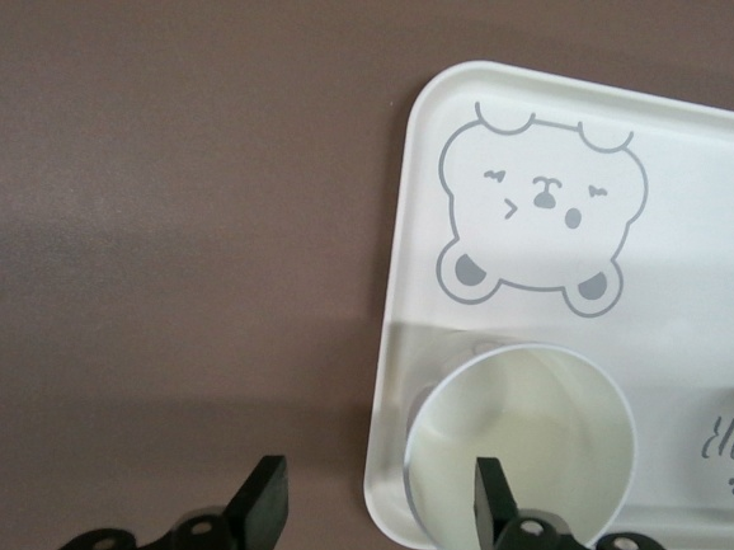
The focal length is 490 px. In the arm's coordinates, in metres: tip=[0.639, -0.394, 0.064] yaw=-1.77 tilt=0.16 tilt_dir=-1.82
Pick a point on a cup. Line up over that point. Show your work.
Cup: at (537, 407)
Spot straight below the gripper: (367, 436)
Error right in the picture ≈ 0.075 m
Error up in the picture ≈ 0.012 m
Picture right, in the arm's axes = (cos(yaw), sin(yaw)) = (cos(-1.77), sin(-1.77)) = (-0.198, -0.980)
Picture up, in the arm's axes = (-sin(yaw), cos(yaw)) = (0.980, -0.198)
Move = error right × picture right + error up × picture up = 0.075 × (-0.198, -0.980) + 0.012 × (0.980, -0.198) = (-0.003, -0.076) m
New position = tip + move = (0.639, -0.394) + (-0.003, -0.076) = (0.636, -0.470) m
Length of the move = √((-0.003)² + (-0.076)²) = 0.076 m
Lined up already (within 0.02 m)? 0.076 ≥ 0.02, so no
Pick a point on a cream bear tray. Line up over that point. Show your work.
Cream bear tray: at (630, 229)
Spot straight below the gripper: (367, 436)
Error right in the picture ≈ 0.129 m
Error up in the picture ≈ 0.091 m
Picture right, in the arm's axes = (cos(yaw), sin(yaw)) = (cos(-1.77), sin(-1.77)) = (-0.198, -0.980)
Picture up, in the arm's axes = (-sin(yaw), cos(yaw)) = (0.980, -0.198)
Move = error right × picture right + error up × picture up = 0.129 × (-0.198, -0.980) + 0.091 × (0.980, -0.198) = (0.064, -0.144) m
New position = tip + move = (0.639, -0.394) + (0.064, -0.144) = (0.703, -0.538) m
Length of the move = √(0.064² + (-0.144)²) = 0.158 m
Lined up already (within 0.02 m)? 0.158 ≥ 0.02, so no
